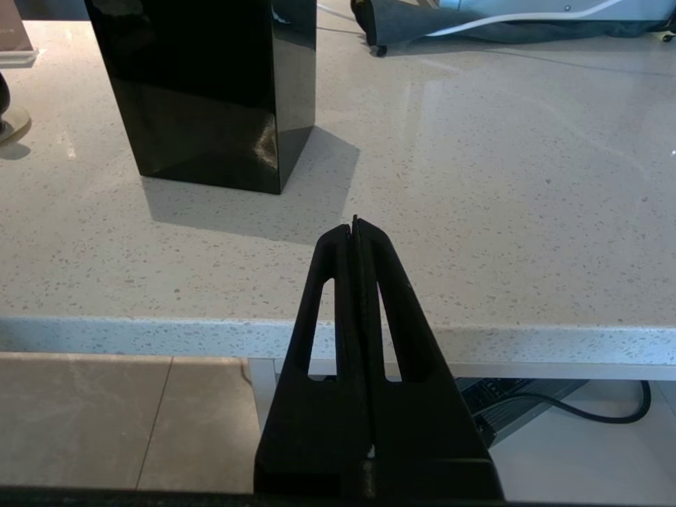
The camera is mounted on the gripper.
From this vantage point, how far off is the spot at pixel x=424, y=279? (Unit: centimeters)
approximately 31.3 cm
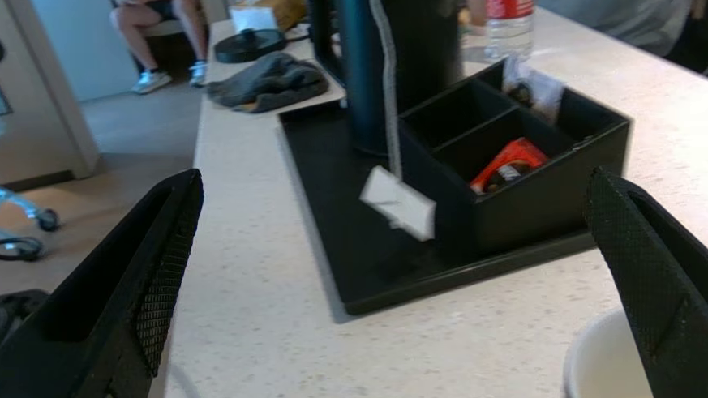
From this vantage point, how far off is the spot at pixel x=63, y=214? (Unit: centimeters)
approximately 226.5 cm
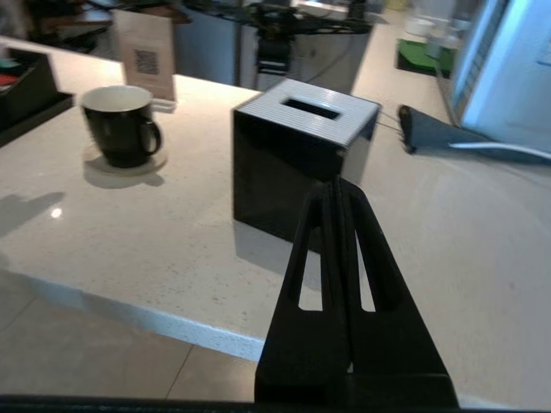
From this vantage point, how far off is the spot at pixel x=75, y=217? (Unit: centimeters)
approximately 46.8 cm
